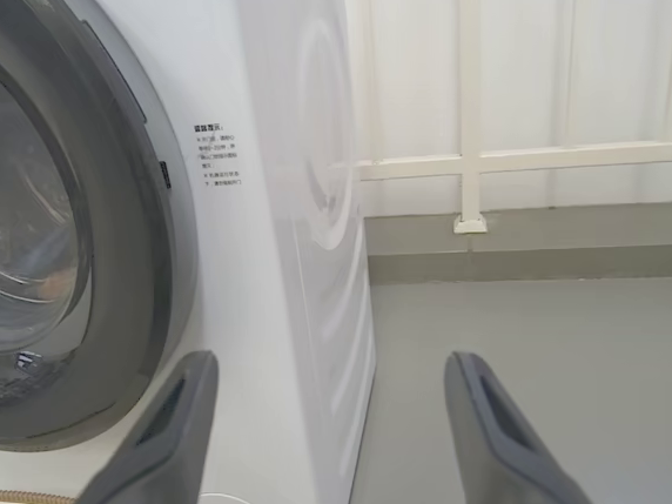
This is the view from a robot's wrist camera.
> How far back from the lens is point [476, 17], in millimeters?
1006 mm
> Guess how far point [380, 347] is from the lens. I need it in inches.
38.3 in
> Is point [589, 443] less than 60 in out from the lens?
yep
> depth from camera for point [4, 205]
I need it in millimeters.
505 mm
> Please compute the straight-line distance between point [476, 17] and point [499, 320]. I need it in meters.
0.525 m
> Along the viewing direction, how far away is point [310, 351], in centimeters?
50.6 cm
